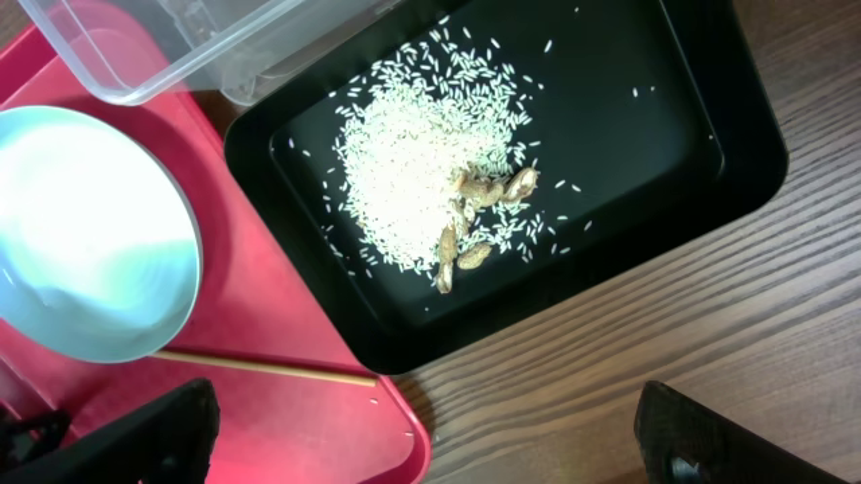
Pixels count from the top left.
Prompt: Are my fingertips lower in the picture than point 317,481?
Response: no

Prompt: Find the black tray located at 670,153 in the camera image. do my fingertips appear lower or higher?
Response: lower

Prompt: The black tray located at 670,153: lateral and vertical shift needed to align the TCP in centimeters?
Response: right: 14.8, up: 1.0

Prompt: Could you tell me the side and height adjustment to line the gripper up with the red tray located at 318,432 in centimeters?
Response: left: 8.9, down: 21.7

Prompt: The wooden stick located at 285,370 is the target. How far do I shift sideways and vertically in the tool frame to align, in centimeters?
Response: left: 11.0, down: 15.9

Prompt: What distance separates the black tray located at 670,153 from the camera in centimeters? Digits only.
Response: 26.5

